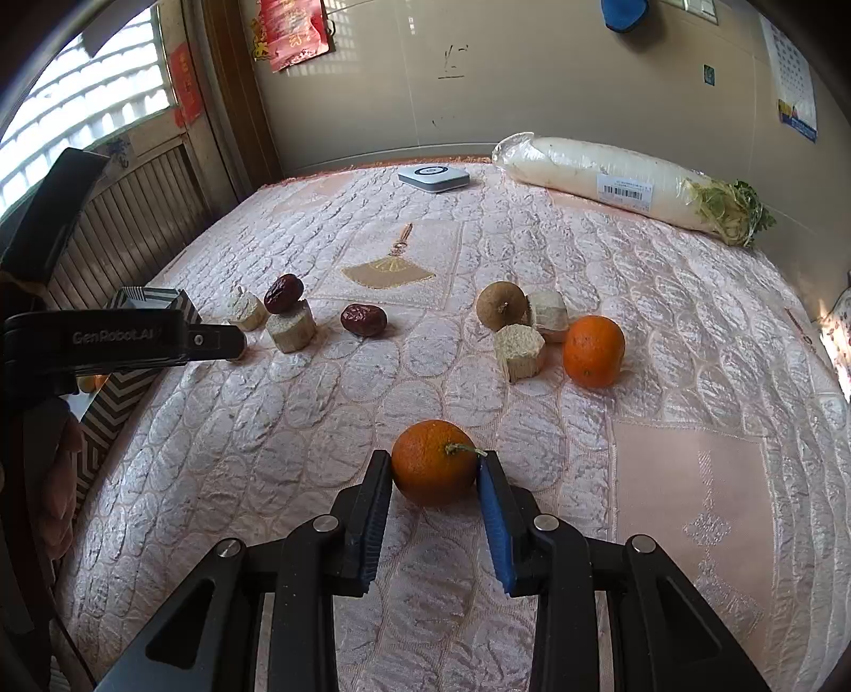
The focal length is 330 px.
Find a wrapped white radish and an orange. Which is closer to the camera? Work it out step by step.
Wrapped white radish: at (612, 184), depth ~ 24.9 cm
Orange: at (434, 461), depth ~ 10.7 cm
Compare the depths: 10.7 < 24.9
Closer to the camera: orange
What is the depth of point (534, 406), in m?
0.146
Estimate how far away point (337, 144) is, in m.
0.606
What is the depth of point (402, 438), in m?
0.115
